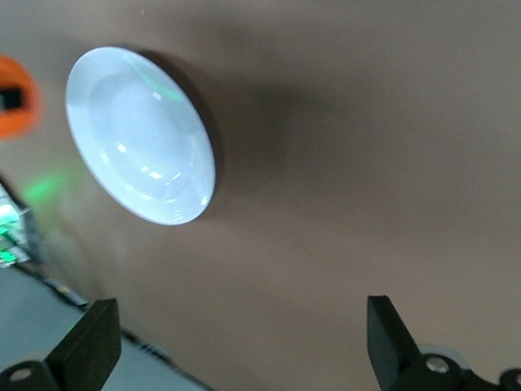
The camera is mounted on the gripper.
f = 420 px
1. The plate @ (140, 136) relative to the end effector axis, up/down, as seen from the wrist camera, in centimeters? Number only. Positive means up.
3.5
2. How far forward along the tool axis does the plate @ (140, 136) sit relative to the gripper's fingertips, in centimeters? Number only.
35.4
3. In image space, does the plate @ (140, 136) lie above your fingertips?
yes
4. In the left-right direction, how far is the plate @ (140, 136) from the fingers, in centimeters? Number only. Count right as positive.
-14.5
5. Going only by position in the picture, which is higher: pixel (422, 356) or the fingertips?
the fingertips
